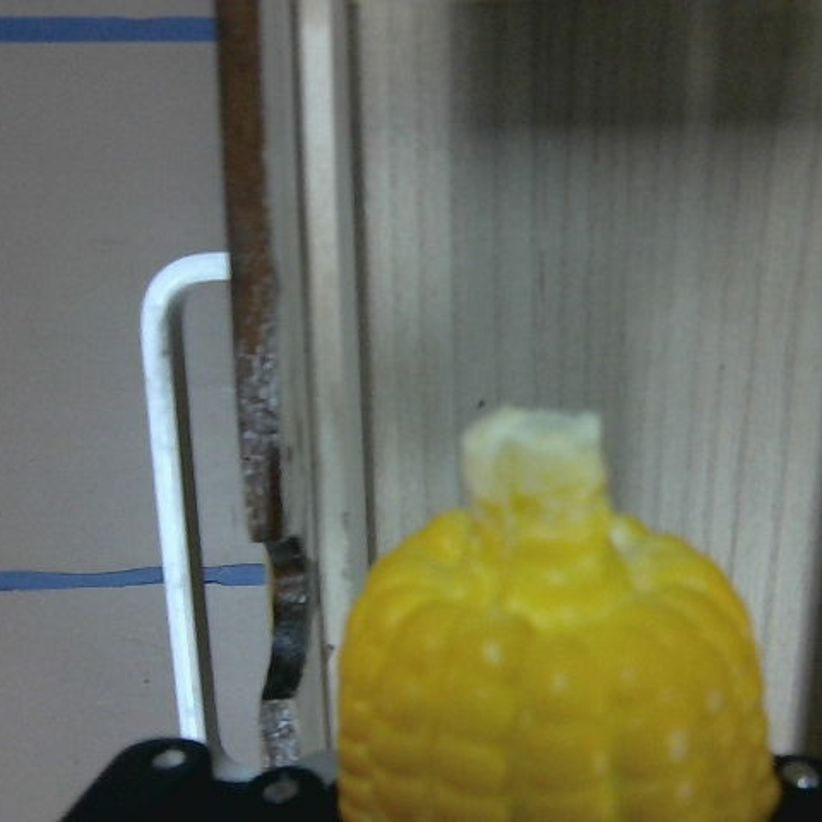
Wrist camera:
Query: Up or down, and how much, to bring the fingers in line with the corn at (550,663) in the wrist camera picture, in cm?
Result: 3.2 centimetres up.
